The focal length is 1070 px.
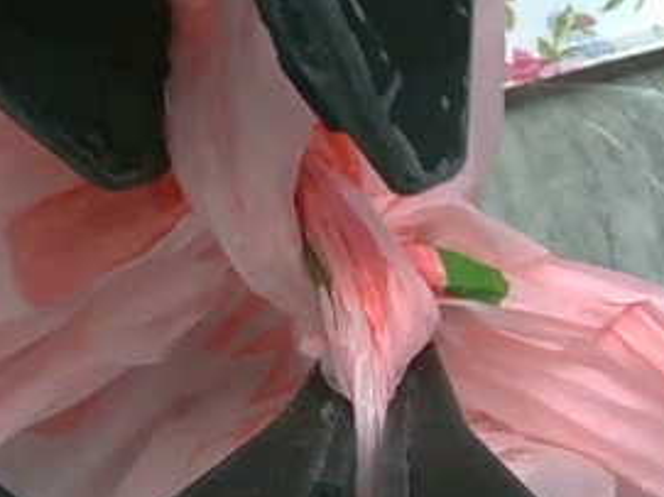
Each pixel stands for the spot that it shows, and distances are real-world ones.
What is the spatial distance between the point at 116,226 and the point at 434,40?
6.0 cm

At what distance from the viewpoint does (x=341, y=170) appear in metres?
0.126

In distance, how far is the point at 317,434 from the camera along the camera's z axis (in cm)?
10.5

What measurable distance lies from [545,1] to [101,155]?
0.278m

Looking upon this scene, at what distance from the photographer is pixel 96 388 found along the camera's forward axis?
0.515 feet

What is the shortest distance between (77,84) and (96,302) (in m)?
0.036

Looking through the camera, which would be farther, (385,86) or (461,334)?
(461,334)

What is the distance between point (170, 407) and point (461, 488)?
8.1 centimetres

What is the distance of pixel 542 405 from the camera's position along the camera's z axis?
0.485ft

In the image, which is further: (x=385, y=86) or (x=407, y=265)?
(x=407, y=265)

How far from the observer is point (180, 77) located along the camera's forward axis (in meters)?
0.123

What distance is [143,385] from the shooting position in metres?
0.159

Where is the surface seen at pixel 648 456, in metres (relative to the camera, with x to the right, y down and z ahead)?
(0.045, 0.030, 0.149)

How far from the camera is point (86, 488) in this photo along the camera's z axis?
0.175 metres

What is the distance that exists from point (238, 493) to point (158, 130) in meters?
0.048

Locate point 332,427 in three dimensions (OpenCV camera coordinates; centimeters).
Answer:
(0.0, 1.8, 10.8)

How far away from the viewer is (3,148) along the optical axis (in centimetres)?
14.3

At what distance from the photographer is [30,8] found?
10.7 cm

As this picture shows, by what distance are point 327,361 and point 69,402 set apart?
51mm

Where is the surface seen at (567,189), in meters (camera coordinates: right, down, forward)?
(0.082, -0.020, 0.363)
